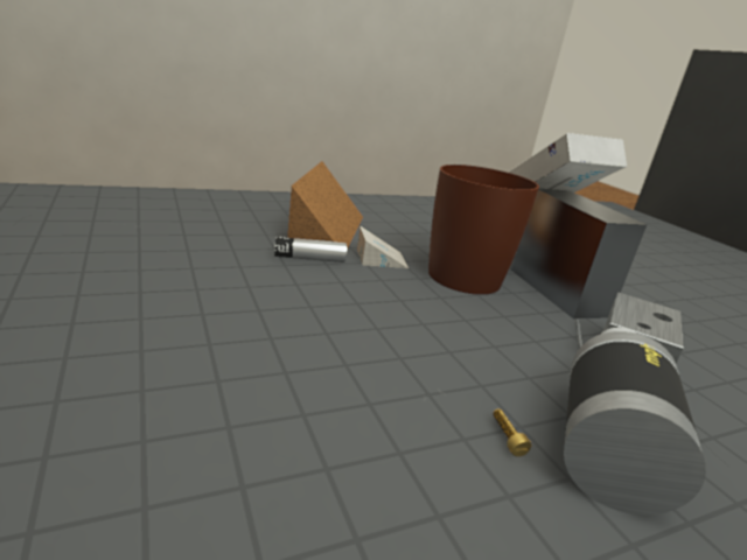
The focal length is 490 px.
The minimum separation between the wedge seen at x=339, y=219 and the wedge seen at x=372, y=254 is 1 centimeter.
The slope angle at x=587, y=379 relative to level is 58 deg.
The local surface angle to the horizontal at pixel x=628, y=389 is 19 deg.
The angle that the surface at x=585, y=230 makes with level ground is 90 deg.
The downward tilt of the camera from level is 24 deg.
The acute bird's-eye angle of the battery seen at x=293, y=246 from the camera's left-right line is 7 deg.
